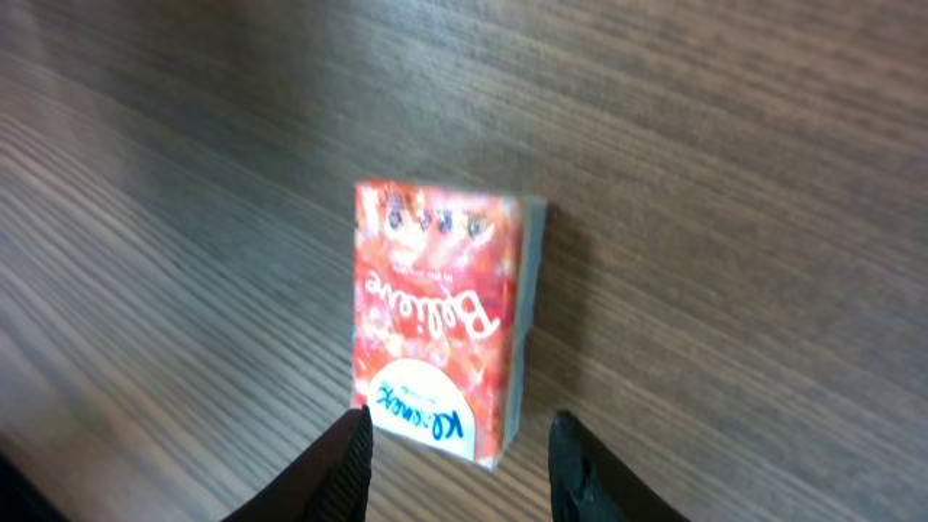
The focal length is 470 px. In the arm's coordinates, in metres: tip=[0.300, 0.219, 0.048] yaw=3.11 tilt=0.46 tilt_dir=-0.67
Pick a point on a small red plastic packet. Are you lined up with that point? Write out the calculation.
Small red plastic packet: at (445, 239)
Where the gripper would land: (498, 381)
Error right in the picture ≈ -0.014 m
Error up in the picture ≈ 0.036 m
Picture right, in the arm's axes = (cos(yaw), sin(yaw)) = (cos(3.11), sin(3.11)) = (-1.000, 0.032)
Picture up, in the arm's axes = (-sin(yaw), cos(yaw)) = (-0.032, -1.000)
Move = error right * picture right + error up * picture up = -0.014 * (-1.000, 0.032) + 0.036 * (-0.032, -1.000) = (0.013, -0.036) m
Target = tip + move = (0.300, 0.219) + (0.013, -0.036) = (0.313, 0.183) m
Distance to move = sqrt(0.013^2 + (-0.036)^2) = 0.038 m
Lined up (within 0.02 m)? 0.038 >= 0.02, so no
